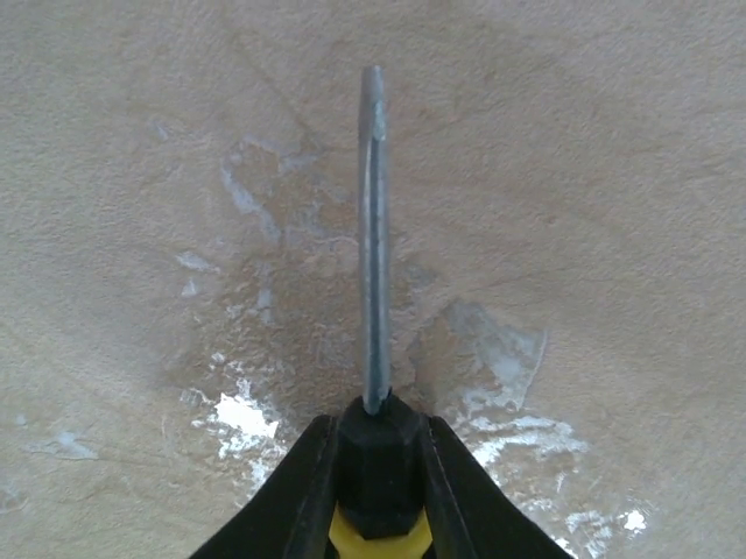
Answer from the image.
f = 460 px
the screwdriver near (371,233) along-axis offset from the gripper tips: 1.0 cm.
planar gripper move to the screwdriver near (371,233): 0.2 cm left, 4.2 cm up.
